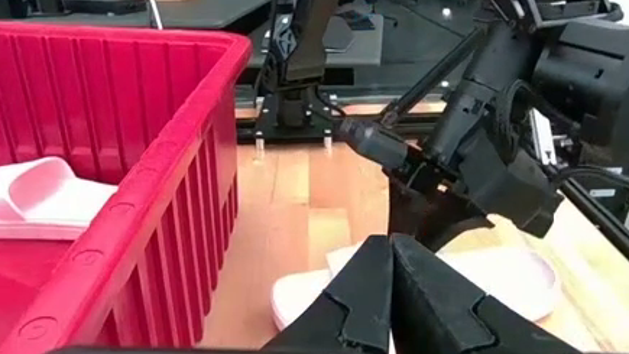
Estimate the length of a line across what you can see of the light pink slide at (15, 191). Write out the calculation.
Actual size ≈ 8.3 cm
Edge pixels: (15, 163), (15, 239)
Apparent size = 239 - 163 = 76 px
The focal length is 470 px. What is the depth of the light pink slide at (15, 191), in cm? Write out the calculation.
Depth = focal length * actual size / apparent size = 470 * 8.3 / 76 = 51.3 cm
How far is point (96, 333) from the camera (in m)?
0.140
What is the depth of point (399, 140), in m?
0.335
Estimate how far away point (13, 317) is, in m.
0.396
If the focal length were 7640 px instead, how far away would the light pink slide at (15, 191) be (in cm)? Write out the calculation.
Depth = focal length * actual size / apparent size = 7640 * 8.3 / 76 = 834.4 cm
